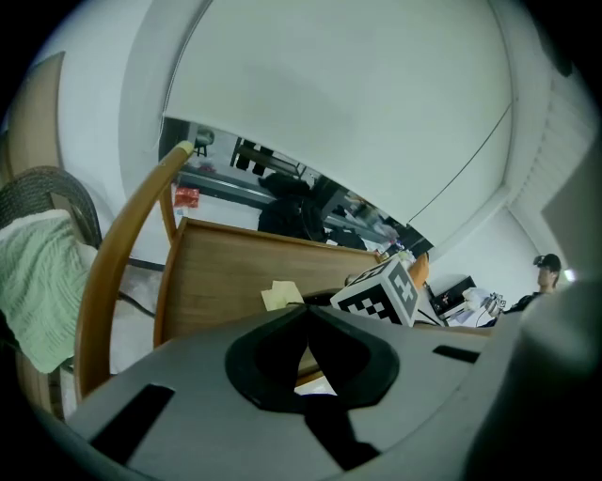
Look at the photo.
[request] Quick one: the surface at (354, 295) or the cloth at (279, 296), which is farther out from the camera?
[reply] The cloth at (279, 296)
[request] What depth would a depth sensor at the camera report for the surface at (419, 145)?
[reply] 56.7 cm
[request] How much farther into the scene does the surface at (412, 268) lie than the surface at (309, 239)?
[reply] 35.2 cm
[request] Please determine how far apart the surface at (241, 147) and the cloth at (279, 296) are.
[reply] 144.8 cm
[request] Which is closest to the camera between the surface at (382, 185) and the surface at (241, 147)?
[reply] The surface at (382, 185)
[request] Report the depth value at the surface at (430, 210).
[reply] 105.1 cm
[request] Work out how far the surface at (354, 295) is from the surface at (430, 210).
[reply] 147.9 cm
